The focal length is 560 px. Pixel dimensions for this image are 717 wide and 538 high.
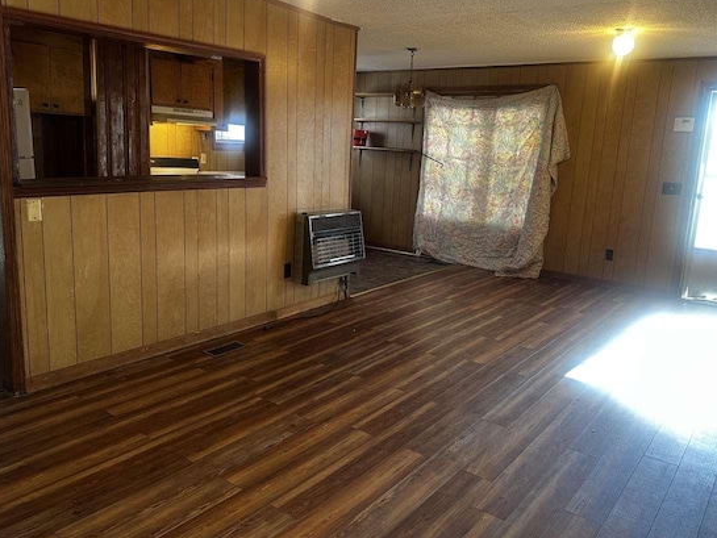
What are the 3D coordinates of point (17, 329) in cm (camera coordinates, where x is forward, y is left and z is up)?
(298, 177, -31)

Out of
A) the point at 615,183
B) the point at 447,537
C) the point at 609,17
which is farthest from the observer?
the point at 615,183

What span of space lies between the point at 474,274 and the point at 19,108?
4574 millimetres

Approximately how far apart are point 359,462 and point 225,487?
59 cm

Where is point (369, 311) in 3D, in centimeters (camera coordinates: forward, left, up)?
(486, -9, -36)

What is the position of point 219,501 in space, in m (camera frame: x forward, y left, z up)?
(2.24, 0.54, -0.91)

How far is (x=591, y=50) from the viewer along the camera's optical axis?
16.8 feet

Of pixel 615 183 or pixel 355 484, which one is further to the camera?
pixel 615 183

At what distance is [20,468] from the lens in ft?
7.89

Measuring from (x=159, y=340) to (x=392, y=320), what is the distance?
6.00 ft

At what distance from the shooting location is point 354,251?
485cm

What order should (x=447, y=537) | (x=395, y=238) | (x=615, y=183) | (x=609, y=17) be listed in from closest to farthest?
(x=447, y=537)
(x=609, y=17)
(x=615, y=183)
(x=395, y=238)

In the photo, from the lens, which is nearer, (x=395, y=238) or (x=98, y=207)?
(x=98, y=207)

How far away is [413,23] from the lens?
4.29m

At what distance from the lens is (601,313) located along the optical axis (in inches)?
197

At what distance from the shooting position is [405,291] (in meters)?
5.56

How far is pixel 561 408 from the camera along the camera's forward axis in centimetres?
313

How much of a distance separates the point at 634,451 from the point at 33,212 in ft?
10.7

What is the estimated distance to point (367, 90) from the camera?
7663 millimetres

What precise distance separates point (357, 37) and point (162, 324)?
2.91 meters

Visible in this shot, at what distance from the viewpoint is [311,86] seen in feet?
14.5

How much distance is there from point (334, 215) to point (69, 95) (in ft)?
8.11

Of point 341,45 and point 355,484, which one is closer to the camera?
point 355,484
